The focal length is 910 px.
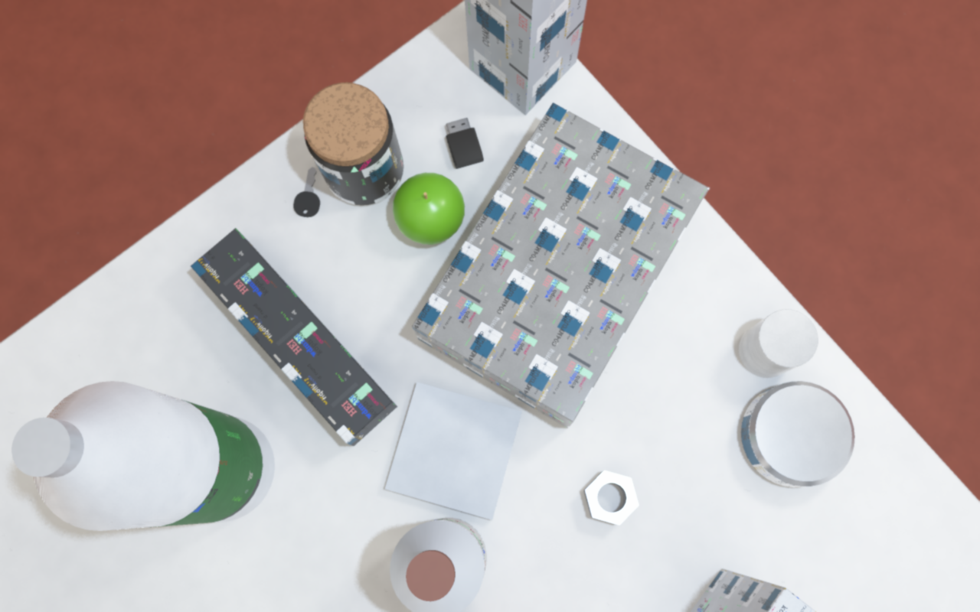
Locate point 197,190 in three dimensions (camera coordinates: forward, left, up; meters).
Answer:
(1.704, 0.545, 0.216)

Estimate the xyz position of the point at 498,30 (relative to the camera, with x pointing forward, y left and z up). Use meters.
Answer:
(0.726, -0.006, 0.219)

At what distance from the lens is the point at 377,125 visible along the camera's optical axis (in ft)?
2.351

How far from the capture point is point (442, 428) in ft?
2.510

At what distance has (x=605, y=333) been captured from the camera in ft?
2.386

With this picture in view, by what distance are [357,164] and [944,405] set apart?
1294 millimetres

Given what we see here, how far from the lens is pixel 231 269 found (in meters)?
0.765

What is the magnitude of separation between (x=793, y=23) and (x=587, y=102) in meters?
1.110

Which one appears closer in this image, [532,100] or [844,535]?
[844,535]

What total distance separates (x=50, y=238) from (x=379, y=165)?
1.191 meters

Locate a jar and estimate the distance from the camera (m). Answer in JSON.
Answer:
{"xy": [354, 143], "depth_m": 0.714}

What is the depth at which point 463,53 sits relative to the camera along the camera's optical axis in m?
0.847

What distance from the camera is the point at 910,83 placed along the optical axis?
1732mm

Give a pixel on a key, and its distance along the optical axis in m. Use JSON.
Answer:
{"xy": [307, 197], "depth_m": 0.816}

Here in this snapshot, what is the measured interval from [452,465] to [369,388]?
95mm

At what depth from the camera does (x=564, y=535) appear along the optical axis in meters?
0.755

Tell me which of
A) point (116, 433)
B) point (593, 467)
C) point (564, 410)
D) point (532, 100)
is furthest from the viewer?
point (532, 100)

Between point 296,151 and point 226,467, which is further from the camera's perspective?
point 296,151

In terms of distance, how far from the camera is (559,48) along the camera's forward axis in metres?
0.771
